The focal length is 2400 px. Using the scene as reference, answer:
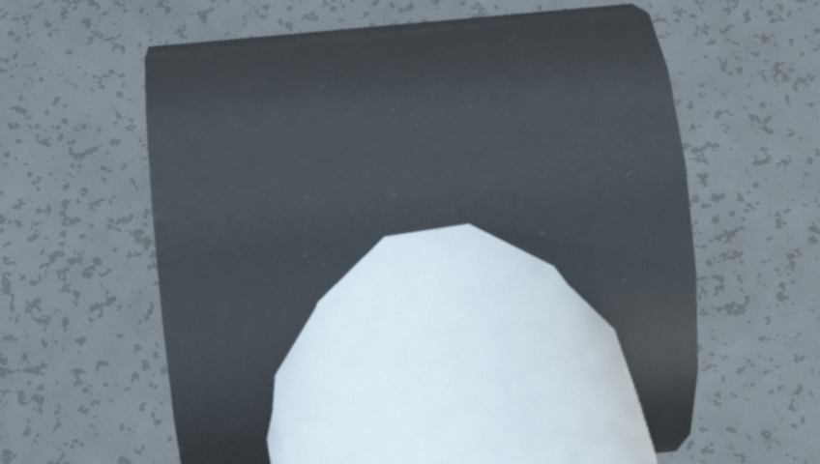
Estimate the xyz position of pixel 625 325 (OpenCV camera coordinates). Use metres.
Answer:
(0.048, 0.021, 0.534)

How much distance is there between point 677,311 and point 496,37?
77mm

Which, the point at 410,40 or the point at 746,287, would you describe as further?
the point at 746,287

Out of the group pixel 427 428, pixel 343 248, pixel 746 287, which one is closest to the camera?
pixel 427 428

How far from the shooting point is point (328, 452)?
19.77 inches

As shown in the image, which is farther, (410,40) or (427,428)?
(410,40)

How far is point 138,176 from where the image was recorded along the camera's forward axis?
1.100m

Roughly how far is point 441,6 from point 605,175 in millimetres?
623

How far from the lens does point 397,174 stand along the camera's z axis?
0.529 metres

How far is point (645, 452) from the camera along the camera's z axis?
50.6cm

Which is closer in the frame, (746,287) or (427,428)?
(427,428)

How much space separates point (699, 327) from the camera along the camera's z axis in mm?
1064

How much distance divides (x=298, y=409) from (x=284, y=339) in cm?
1.8

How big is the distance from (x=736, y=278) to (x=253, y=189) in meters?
0.578

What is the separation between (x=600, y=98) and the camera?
0.539 m

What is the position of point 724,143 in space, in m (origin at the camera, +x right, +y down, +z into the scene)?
(0.145, -0.041, 1.109)

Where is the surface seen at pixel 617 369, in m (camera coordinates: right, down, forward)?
(0.045, 0.030, 0.522)

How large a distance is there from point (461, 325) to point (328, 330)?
0.031 metres

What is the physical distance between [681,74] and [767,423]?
0.180 metres

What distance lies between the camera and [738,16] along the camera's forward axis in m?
1.142

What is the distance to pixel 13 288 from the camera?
107.2cm

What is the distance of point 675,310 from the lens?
0.534 metres

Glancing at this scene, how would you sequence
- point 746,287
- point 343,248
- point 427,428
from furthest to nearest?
1. point 746,287
2. point 343,248
3. point 427,428
